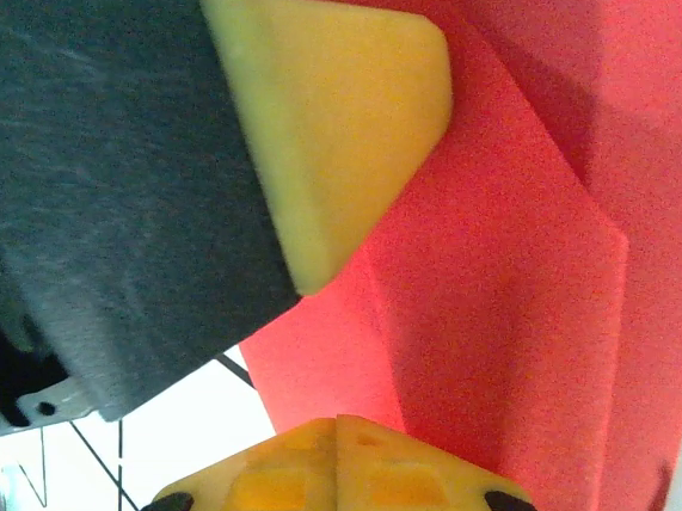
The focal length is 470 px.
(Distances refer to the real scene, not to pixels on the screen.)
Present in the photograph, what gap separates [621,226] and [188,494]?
0.070 metres

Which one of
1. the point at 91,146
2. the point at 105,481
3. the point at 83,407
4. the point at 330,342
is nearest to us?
the point at 91,146

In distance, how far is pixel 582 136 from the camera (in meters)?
0.068

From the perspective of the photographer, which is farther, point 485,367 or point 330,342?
point 330,342

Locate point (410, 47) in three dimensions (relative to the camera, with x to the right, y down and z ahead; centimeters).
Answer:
(0.9, -2.7, 6.2)

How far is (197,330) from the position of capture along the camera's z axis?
0.058 meters

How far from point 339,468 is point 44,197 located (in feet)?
0.173

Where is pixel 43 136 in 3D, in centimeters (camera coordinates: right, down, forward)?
(-2.8, -1.1, 4.4)

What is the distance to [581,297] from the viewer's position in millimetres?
71

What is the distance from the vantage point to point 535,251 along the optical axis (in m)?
0.075

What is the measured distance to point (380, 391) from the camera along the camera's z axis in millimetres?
99

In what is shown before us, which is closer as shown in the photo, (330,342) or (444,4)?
(444,4)

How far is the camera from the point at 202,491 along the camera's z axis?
0.207 ft

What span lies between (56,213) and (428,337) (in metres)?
0.065

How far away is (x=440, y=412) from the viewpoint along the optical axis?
9.0 cm

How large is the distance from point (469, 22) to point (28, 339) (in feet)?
0.275

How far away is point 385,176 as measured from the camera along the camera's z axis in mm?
62

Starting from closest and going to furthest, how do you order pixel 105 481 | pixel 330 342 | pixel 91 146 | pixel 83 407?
1. pixel 91 146
2. pixel 83 407
3. pixel 330 342
4. pixel 105 481

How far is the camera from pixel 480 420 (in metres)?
0.085

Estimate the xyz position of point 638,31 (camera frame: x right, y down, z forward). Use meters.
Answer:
(0.039, -0.029, 0.063)

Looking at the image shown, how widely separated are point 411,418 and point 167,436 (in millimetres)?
109

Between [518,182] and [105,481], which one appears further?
[105,481]
